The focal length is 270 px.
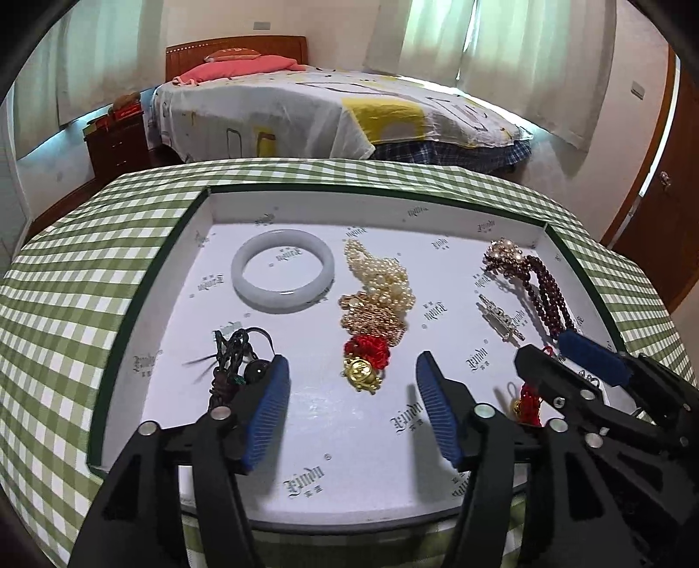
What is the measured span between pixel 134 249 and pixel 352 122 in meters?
0.353

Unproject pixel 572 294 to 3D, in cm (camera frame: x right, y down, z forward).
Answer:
(20.5, 0.2, 18.9)

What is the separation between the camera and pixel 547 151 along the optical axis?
1.115m

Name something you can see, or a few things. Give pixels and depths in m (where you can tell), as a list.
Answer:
- wooden door (669, 197)
- black cord pendant (236, 358)
- shallow white box (153, 306): 0.123 m
- dark red bead strand (546, 284)
- bed (332, 109): 0.364 m
- white jade bangle (283, 270)

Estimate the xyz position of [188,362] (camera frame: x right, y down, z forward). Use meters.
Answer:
(-0.091, 0.039, 0.124)

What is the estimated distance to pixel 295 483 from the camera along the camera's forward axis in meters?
0.094

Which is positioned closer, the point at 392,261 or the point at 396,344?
the point at 396,344

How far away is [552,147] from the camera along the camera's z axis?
3.524 feet

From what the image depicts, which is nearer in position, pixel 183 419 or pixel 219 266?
pixel 183 419

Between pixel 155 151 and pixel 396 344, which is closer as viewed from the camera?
pixel 396 344

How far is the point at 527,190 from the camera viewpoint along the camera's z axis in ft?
1.347

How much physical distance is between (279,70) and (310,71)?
0.253m

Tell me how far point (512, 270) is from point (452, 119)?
605 mm

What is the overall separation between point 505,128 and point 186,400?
1427mm

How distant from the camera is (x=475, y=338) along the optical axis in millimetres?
160

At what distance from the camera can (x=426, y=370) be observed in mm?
108

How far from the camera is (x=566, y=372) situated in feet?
0.284

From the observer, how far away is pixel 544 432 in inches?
2.37
